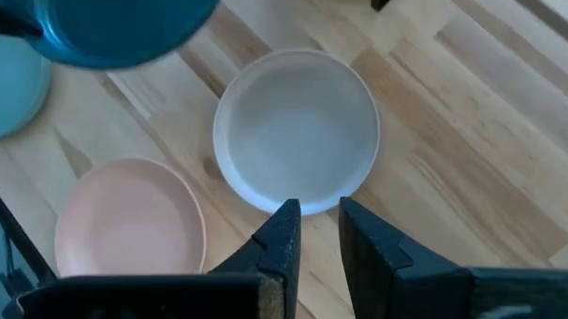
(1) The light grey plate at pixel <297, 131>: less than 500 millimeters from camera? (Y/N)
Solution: Y
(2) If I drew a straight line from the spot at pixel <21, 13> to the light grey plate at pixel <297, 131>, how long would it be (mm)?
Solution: 270
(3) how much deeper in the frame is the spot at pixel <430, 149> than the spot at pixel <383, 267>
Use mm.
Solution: 263
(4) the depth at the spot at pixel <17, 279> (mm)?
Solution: 378
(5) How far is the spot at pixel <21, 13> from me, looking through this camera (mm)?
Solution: 256
